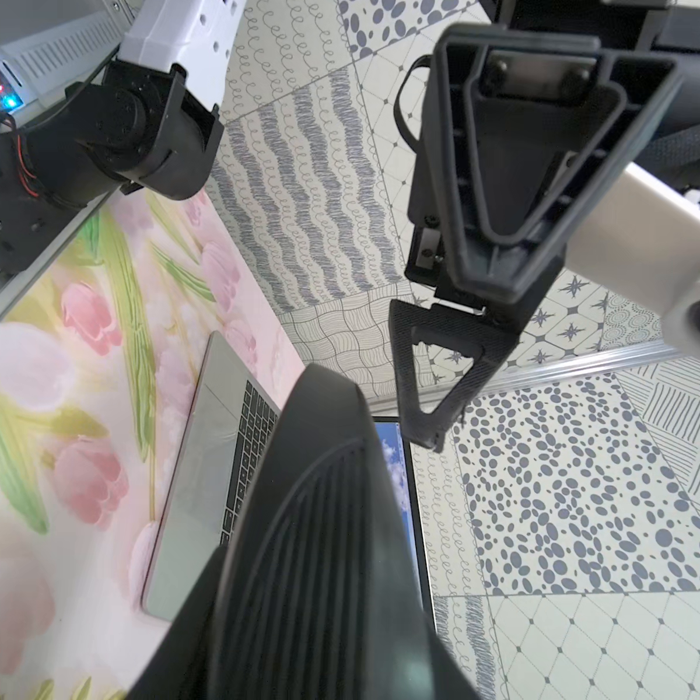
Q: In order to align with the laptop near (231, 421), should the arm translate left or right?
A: left
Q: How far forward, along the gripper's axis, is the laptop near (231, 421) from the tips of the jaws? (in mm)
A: 356
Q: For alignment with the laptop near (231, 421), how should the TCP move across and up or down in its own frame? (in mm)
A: left 86; down 230
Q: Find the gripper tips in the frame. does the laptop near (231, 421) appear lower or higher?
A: higher
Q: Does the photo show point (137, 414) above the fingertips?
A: yes
